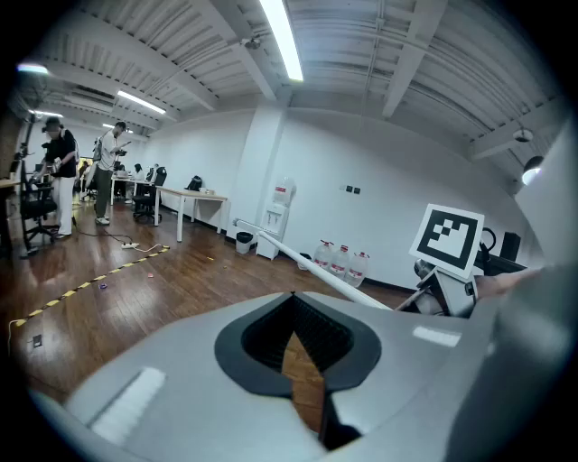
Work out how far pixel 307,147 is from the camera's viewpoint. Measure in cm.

207.1 cm

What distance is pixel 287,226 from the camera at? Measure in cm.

229.4 cm

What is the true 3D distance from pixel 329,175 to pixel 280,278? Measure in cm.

168.8 cm

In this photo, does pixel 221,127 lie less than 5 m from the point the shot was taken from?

Yes

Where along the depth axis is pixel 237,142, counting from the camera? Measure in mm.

2371 mm

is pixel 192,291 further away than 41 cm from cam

Yes

